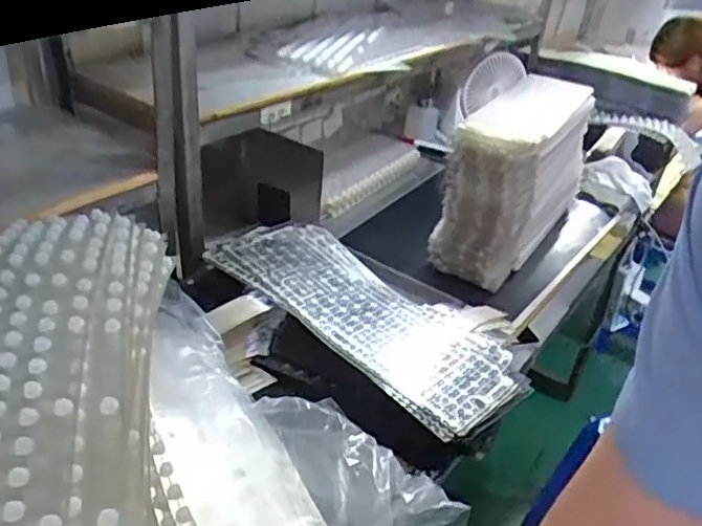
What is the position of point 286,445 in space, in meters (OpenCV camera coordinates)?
(-0.055, 0.156, 0.539)

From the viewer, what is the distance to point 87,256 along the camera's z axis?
1.685 ft

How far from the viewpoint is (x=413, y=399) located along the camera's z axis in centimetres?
64.5

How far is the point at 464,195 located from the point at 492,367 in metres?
0.358

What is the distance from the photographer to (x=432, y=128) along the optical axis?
5.891 feet

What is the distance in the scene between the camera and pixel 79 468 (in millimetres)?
351

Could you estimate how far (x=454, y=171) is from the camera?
3.252 feet

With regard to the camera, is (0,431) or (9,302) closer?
(0,431)

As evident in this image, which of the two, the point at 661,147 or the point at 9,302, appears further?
the point at 661,147

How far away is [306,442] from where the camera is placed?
0.523 m

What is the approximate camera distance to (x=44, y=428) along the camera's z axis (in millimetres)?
366

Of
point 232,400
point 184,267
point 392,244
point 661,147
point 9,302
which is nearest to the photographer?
point 9,302

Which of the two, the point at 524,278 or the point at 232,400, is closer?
the point at 232,400

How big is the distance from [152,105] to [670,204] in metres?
2.059

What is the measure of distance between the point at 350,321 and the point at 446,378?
142mm

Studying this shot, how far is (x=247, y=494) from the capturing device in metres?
0.490

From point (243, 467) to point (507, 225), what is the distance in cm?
63.4

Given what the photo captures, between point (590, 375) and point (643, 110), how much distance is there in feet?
3.048

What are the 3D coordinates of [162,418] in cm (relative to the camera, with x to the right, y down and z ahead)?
(-14.5, 12.0, 48.9)

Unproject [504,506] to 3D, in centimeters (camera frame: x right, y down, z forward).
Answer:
(45.7, 72.6, 188.9)

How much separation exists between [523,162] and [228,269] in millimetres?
469

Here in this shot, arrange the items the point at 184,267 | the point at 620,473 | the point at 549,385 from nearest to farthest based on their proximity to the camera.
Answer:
1. the point at 620,473
2. the point at 184,267
3. the point at 549,385

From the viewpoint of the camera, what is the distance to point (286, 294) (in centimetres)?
76.8
